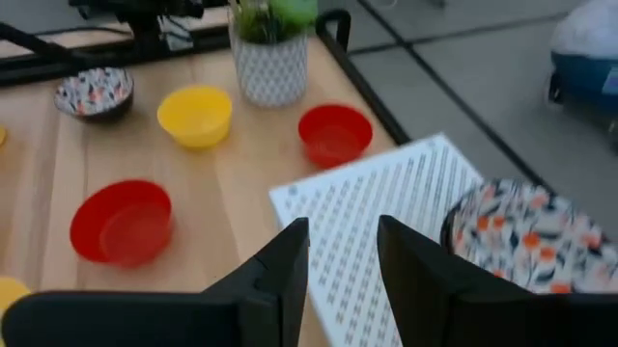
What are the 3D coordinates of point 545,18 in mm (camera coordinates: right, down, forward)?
(1952, -1316, 2578)

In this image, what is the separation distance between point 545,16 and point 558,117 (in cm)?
131.3

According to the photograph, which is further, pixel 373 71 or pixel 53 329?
pixel 373 71

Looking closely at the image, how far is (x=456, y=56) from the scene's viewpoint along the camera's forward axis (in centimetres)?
220.6

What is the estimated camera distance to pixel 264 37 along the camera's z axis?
490mm

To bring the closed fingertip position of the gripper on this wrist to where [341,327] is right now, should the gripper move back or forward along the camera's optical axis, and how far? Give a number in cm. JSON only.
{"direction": "forward", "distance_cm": 13.0}

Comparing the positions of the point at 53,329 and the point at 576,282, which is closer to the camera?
the point at 53,329

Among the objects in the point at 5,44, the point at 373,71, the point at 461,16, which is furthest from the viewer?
the point at 461,16

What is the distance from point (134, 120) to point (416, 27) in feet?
7.96

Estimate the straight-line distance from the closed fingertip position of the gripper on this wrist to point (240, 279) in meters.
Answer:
0.05

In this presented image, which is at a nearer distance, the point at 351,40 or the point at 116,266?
the point at 116,266

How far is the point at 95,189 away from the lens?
1.530ft

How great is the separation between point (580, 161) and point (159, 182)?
81.00 inches

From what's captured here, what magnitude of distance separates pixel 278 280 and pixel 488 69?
2.51m

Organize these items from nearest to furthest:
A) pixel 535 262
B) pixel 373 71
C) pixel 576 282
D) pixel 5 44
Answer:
pixel 576 282 → pixel 535 262 → pixel 5 44 → pixel 373 71

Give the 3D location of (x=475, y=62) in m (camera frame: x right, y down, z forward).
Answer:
(1.155, -0.802, 2.175)

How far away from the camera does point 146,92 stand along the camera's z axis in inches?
23.59

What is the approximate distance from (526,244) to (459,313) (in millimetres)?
249

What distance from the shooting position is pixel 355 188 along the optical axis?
0.32 meters

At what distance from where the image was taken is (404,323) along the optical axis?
0.08 m

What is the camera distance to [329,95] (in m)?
0.61

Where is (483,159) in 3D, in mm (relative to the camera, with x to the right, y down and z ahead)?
(913, -90, 1646)

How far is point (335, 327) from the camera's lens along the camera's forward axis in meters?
0.24

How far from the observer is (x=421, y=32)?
7.812 ft

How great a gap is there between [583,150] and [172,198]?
6.973 ft

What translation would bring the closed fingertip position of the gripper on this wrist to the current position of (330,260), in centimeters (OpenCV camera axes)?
(0.7, 5.4, 16.2)

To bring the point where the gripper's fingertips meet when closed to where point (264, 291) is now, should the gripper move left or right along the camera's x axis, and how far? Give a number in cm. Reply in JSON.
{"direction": "left", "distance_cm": 1.9}
